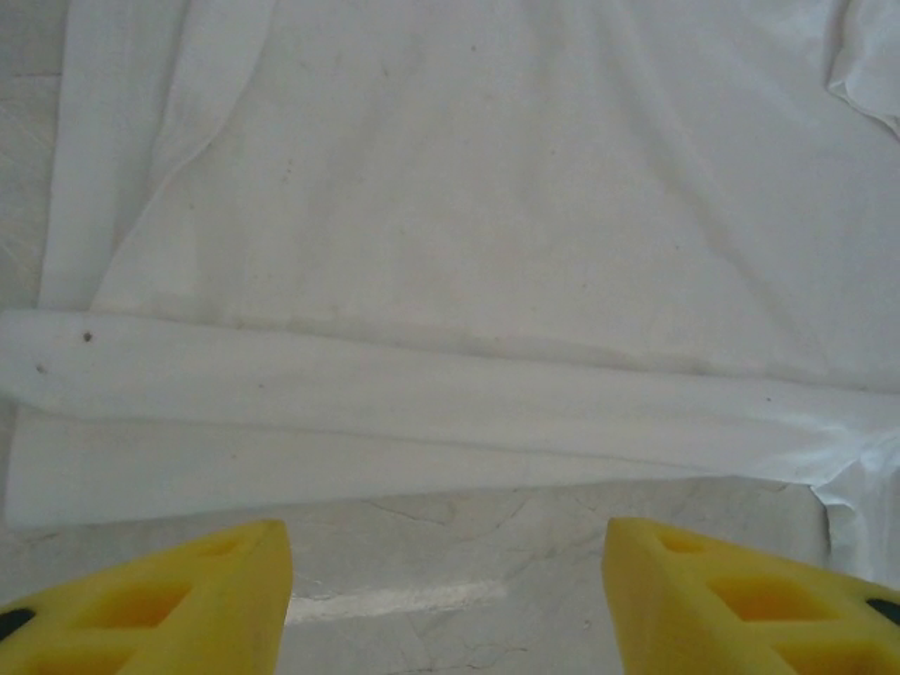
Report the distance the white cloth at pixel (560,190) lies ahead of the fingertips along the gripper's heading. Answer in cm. Around 20 centimetres.
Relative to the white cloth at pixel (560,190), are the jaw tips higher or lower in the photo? Lower.
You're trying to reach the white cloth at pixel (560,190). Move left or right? Right.
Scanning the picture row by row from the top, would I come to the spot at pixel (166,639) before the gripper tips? No.
